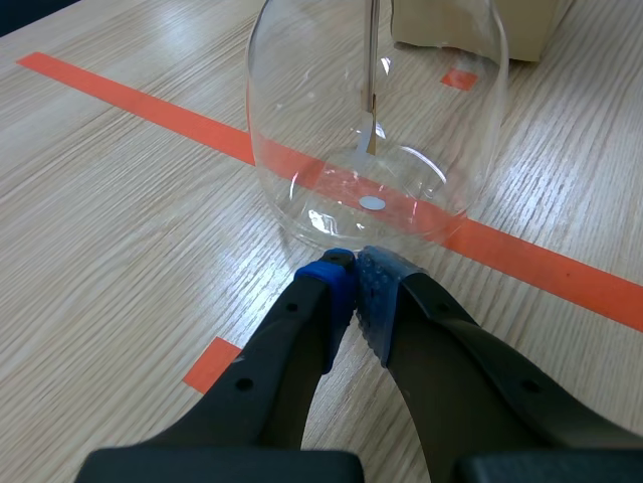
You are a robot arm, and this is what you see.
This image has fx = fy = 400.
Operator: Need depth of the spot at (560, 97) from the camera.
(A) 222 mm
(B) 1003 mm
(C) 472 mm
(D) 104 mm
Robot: (A) 222 mm
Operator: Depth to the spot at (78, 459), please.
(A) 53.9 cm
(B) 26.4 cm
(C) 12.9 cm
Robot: (C) 12.9 cm
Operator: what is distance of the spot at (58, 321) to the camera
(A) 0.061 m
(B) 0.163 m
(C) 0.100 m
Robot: (B) 0.163 m
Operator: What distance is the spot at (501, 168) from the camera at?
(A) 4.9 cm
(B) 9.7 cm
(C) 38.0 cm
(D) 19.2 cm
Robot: (D) 19.2 cm
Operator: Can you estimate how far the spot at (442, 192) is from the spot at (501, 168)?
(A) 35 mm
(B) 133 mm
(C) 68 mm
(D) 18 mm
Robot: (A) 35 mm
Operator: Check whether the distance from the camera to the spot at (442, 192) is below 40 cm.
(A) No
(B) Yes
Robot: (B) Yes
